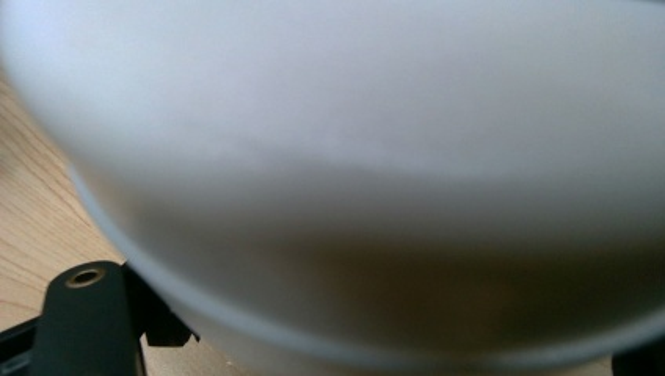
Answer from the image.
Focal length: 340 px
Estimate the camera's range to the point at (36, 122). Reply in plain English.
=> Estimated at 18.8 centimeters.
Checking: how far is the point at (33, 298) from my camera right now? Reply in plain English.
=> Approximately 13.0 centimeters.
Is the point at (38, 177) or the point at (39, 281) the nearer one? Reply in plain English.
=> Pretty sure it's the point at (39, 281).
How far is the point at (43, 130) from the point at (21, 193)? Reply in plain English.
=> It's about 4.0 centimeters.
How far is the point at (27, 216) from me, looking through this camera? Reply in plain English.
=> Around 15.3 centimeters.
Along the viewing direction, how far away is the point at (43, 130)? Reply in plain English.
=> Its depth is about 18.2 centimeters.
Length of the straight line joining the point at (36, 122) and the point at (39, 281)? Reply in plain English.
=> Looks like 10.3 centimeters.
